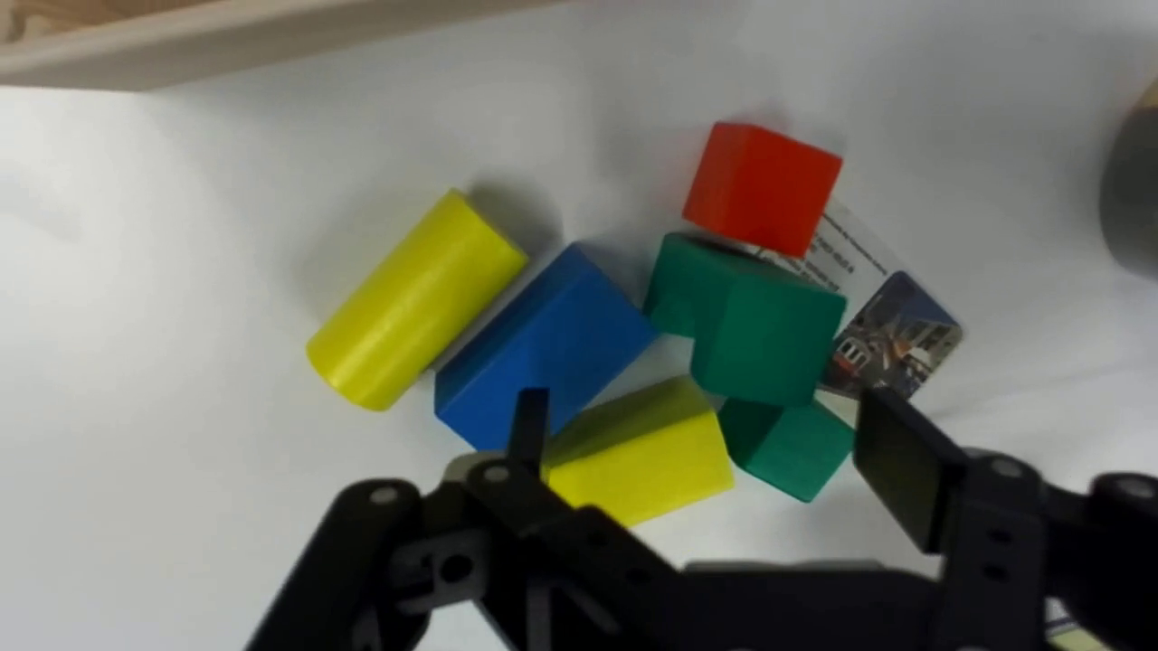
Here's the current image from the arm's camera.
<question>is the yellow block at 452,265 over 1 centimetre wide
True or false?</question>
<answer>True.</answer>
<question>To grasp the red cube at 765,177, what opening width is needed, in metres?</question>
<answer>About 0.037 metres, judging by the image.</answer>
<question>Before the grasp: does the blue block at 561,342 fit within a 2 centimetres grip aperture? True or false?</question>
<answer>False.</answer>
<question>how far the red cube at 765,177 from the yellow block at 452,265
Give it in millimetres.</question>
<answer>Estimated: 86 millimetres.</answer>
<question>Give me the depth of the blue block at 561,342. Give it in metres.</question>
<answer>0.177 metres or so.</answer>
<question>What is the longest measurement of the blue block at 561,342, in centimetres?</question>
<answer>Maybe 5.8 centimetres.</answer>
